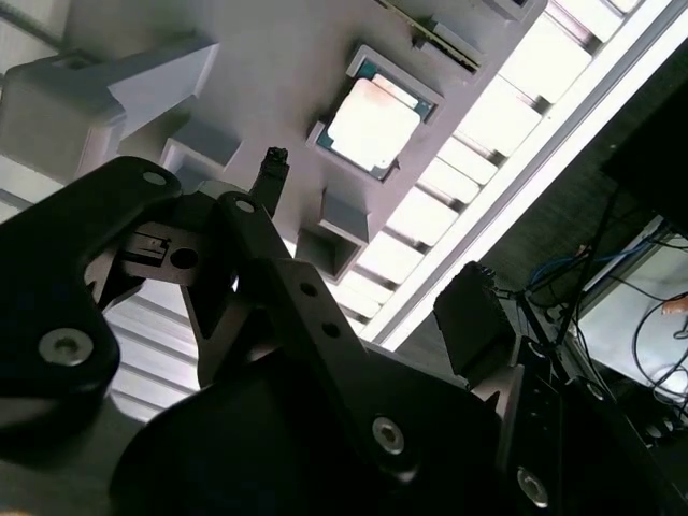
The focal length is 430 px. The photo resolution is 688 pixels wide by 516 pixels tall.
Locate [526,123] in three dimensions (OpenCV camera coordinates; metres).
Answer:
(0.114, -0.083, 0.263)

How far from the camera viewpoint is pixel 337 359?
72 mm

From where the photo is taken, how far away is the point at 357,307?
34.4cm

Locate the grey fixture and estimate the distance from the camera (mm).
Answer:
(269, 65), 241 mm

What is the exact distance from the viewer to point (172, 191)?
10.0cm

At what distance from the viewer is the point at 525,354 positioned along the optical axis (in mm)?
113

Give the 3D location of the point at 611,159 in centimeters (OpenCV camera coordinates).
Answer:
(72.5, -26.0, 113.8)

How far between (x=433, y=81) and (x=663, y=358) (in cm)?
153.3

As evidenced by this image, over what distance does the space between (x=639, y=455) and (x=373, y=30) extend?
22.2 centimetres

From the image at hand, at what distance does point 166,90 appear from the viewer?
19.3cm

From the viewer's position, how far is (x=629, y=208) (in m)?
1.197

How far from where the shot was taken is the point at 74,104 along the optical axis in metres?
0.119

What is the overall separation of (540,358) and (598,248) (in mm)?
1307

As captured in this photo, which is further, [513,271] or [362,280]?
[513,271]

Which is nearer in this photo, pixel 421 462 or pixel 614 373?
pixel 421 462

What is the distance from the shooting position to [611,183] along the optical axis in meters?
1.177

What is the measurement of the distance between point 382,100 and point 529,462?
205 millimetres

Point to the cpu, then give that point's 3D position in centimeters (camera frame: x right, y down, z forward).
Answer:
[377,120], at (2.0, -7.7, 24.2)

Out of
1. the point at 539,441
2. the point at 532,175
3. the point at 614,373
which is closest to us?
the point at 539,441
